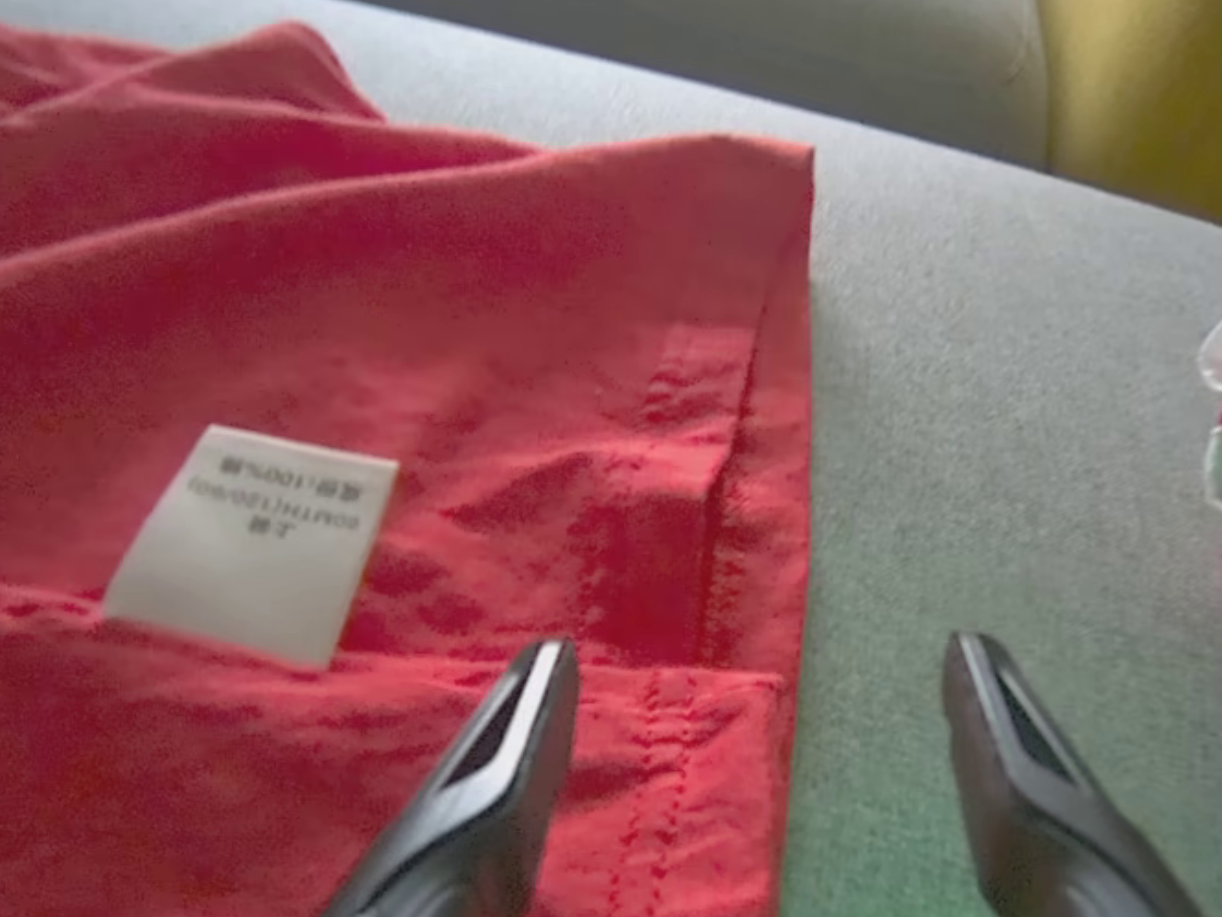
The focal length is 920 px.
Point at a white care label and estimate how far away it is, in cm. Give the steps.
Position in the image: (238, 571)
Edge pixels: (150, 512), (363, 567)
Apparent size = √((363 − 150)² + (567 − 512)²) = 220 px
True size ≈ 2.9 cm
Depth = focal length × true size / apparent size = 920 × 2.9 / 220 = 12.1 cm
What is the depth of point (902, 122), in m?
0.468
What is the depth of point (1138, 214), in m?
0.300
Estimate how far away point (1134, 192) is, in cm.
44.1
